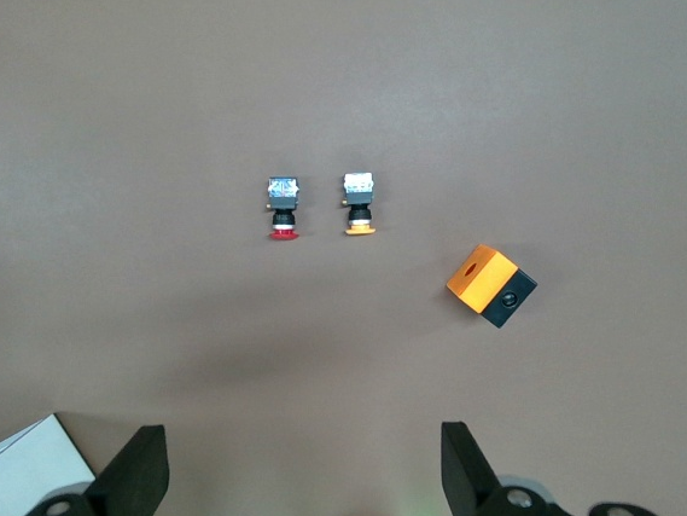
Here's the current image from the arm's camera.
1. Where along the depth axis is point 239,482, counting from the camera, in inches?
26.8 inches
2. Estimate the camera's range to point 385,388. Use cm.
65.7 centimetres
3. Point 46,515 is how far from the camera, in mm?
100 millimetres
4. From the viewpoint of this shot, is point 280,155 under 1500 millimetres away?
yes
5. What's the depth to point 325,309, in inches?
25.2 inches
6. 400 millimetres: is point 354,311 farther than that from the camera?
yes
